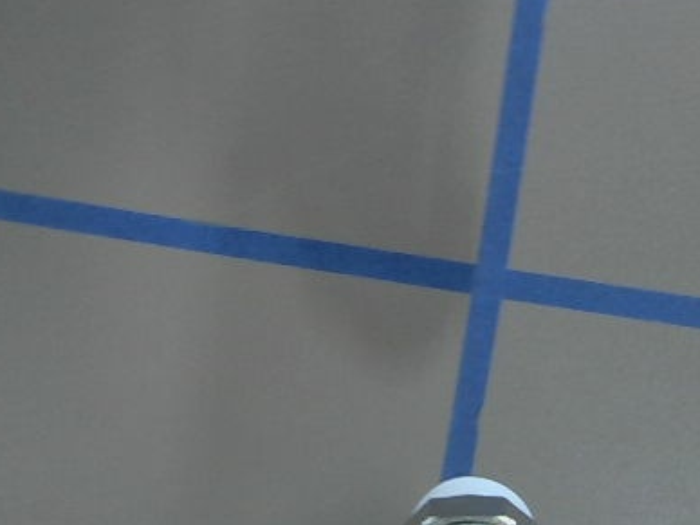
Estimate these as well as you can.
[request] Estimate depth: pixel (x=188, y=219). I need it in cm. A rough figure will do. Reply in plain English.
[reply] Pixel (x=188, y=219) sits 27 cm from the camera.
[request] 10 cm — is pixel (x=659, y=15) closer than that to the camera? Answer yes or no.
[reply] No.
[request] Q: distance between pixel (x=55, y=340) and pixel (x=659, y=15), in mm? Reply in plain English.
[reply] distance from pixel (x=55, y=340) to pixel (x=659, y=15) is roughly 215 mm
